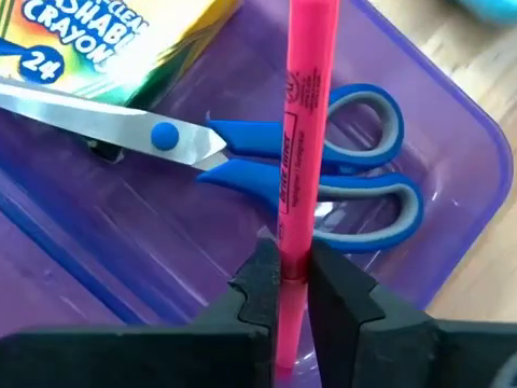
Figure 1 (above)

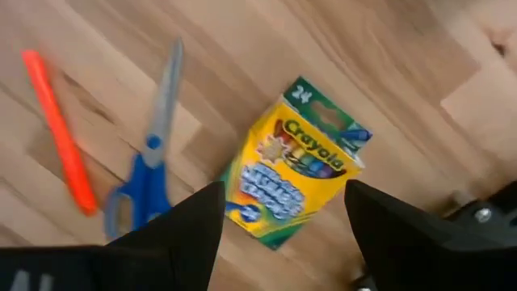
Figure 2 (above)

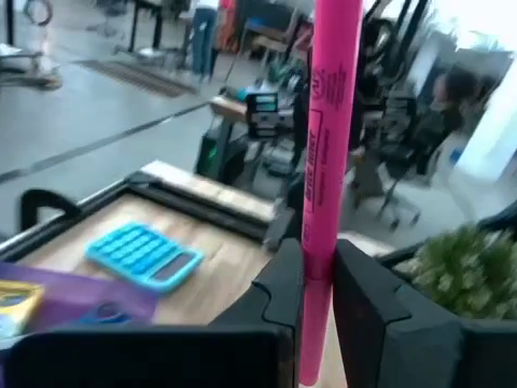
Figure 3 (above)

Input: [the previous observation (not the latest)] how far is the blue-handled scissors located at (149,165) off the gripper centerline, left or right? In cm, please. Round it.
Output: 11 cm to the left
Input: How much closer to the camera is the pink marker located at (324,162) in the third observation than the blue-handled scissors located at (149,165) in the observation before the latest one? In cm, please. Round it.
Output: 13 cm
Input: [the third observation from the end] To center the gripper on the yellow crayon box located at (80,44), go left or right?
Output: left
